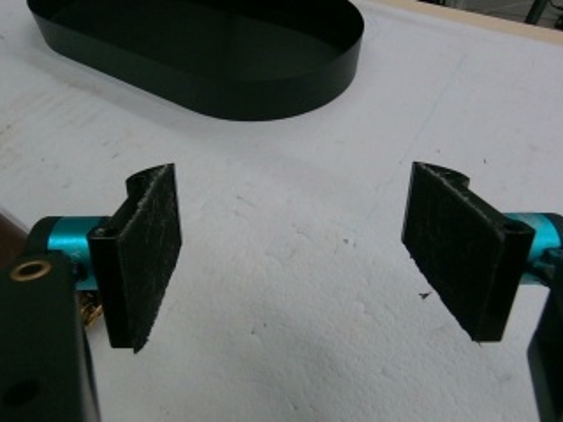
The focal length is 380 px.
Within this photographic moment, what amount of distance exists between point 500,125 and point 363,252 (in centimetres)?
13.6

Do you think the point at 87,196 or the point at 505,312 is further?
the point at 87,196

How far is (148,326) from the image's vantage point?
8.7cm

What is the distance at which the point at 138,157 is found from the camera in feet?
0.737

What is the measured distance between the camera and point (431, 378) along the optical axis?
0.481ft

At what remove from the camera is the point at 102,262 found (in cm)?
7.3

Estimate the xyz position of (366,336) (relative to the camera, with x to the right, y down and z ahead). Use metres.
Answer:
(0.034, 0.051, 0.157)

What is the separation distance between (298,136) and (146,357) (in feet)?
0.494

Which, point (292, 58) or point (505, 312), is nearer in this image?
point (505, 312)

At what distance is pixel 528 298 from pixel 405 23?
25.9 cm

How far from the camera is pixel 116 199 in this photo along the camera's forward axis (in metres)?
0.203

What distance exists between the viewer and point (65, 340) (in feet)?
0.176

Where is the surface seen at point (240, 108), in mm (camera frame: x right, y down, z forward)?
(-26, -64, 239)

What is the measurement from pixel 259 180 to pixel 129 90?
0.435ft

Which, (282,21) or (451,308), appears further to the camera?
(282,21)

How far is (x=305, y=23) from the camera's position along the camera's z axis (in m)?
0.328

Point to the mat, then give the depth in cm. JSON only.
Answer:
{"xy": [241, 97], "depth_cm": 23.3}

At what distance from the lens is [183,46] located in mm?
311
